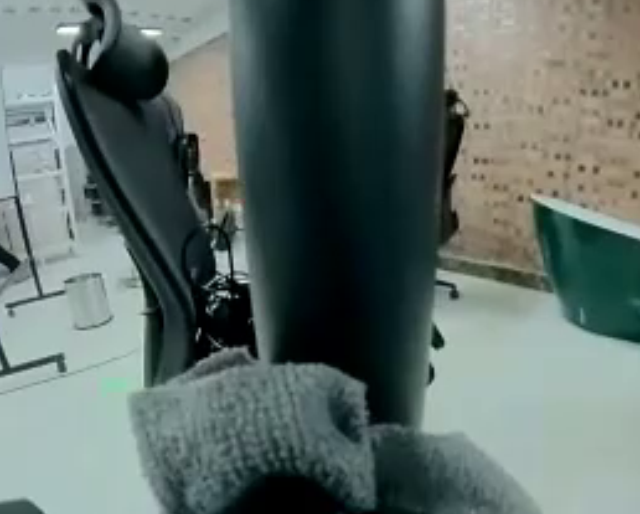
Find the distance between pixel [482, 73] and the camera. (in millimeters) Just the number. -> 2422
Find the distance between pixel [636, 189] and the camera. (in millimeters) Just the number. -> 1879
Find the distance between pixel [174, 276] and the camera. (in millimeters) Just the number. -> 581
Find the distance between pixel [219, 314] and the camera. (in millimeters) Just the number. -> 713
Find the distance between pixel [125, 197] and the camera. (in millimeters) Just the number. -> 520
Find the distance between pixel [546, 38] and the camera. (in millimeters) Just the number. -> 2085
